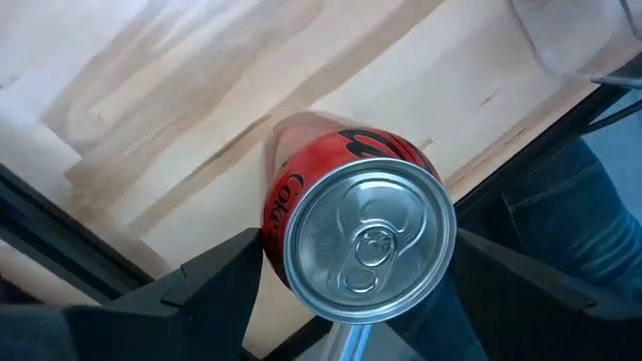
**Tell me how far into the scene the surface at x=284, y=16 sits, measured from the camera.**
That's 7.2 in.

**Quick check: how far is the surface at x=284, y=16 from the red soda can at x=370, y=246?**
That's roughly 5.9 in.

**Report the depth value at the surface at x=95, y=160.**
It's roughly 7.3 in from the lens.

**I need to know which of the surface at x=414, y=184 and the surface at x=39, y=200 is farther from the camera.**
That's the surface at x=39, y=200.

**Using depth, how far is the surface at x=95, y=160 from the surface at x=39, y=200?**
Estimated: 1.5 in.

